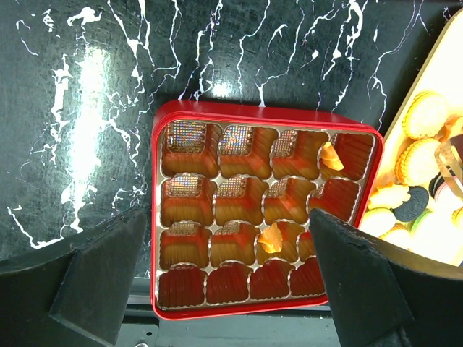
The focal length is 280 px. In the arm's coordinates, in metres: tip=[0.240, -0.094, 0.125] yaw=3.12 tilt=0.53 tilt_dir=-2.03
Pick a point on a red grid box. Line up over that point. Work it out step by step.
Red grid box: at (253, 113)
Going straight down, the gripper lands at: (200, 150)
Offset right in the image ≈ 0.038 m
Offset up in the image ≈ 0.037 m
Image right, in the arm's axes = (cos(yaw), sin(yaw)) = (cos(3.12), sin(3.12)) = (-1.000, 0.022)
Image up, in the arm's axes = (-sin(yaw), cos(yaw)) = (-0.022, -1.000)
Move = offset right × image right + offset up × image up = 0.038 × (-1.000, 0.022) + 0.037 × (-0.022, -1.000) = (-0.039, -0.036) m
Target = tip + move = (0.240, -0.094) + (-0.039, -0.036) = (0.201, -0.130) m
Length of the move = √((-0.039)² + (-0.036)²) = 0.053 m
Lined up before the move (within 0.02 m)? 0.053 ≥ 0.02, so no
